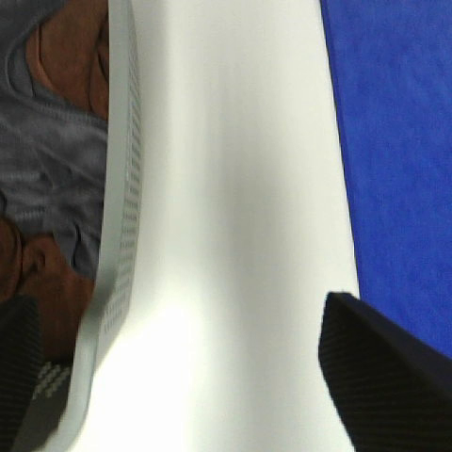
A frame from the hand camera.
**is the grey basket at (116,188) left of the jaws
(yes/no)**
Yes

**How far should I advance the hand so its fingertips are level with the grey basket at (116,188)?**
13.5 cm.

